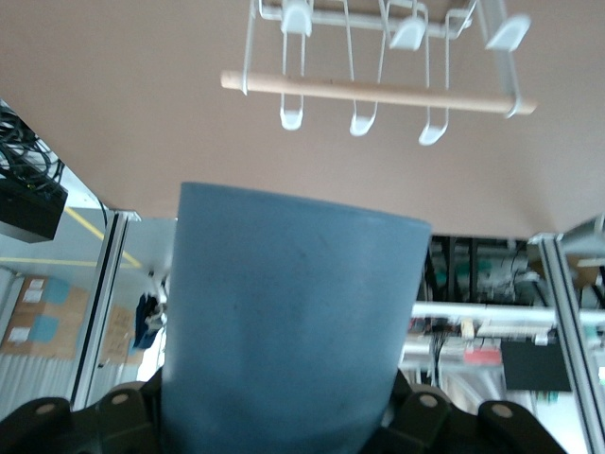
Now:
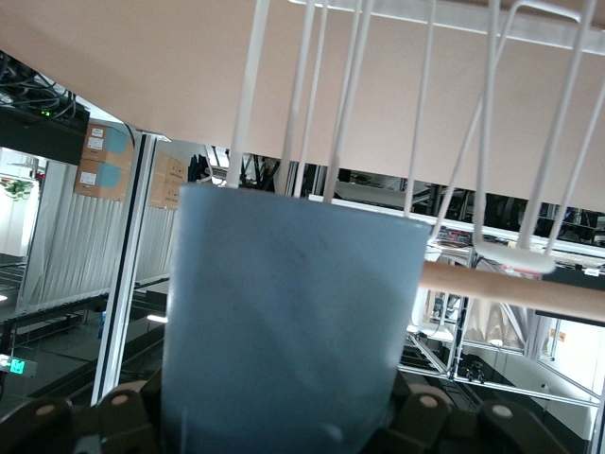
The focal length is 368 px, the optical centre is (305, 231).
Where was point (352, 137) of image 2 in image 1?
[304, 174]
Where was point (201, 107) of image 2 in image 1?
[179, 159]
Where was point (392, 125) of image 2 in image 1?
[334, 149]
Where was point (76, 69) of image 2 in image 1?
[78, 127]
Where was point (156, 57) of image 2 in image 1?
[154, 98]
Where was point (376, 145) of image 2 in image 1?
[324, 181]
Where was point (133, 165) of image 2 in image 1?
[104, 241]
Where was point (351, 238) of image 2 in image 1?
moved
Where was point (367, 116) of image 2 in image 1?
[314, 142]
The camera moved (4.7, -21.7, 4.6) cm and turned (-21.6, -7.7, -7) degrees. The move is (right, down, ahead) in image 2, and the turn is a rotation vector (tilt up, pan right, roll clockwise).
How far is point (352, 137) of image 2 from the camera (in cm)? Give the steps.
Match in image 1: (304, 174)
Lens distortion: small
Corrected for the turn = (304, 174) rotated by (21.6, 7.7, 7) degrees = (375, 17)
Shift in y = 17 - 137 = -120 px
Pixels from centre = 17 - 231 = -214 px
Depth = (focal length * move down - pixels from centre * move ahead) / shift = (368 * (-21.7) - (-214) * 4.6) / (-120) = (-7985.6 - (-984.4)) / (-120) = -7001.2 / (-120) = 58.3 cm
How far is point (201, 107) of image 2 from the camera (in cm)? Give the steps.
Match in image 1: (179, 159)
Lens distortion: small
Corrected for the turn = (179, 159) rotated by (21.6, 7.7, 7) degrees = (236, -13)
Shift in y = -13 - 107 = -120 px
Pixels from centre = -13 - 231 = -244 px
Depth = (focal length * move down - pixels from centre * move ahead) / shift = (368 * (-21.7) - (-244) * 4.6) / (-120) = (-7985.6 - (-1122.4)) / (-120) = -6863.2 / (-120) = 57.2 cm
